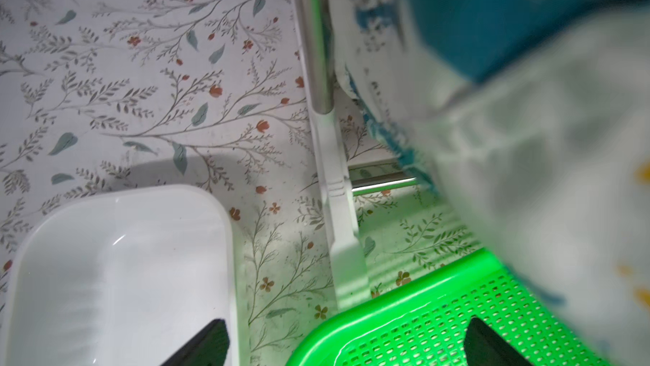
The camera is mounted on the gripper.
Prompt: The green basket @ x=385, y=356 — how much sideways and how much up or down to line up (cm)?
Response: Move the gripper 3.9 cm to the right and 15.2 cm down.

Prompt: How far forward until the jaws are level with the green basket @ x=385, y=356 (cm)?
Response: About 8.1 cm.

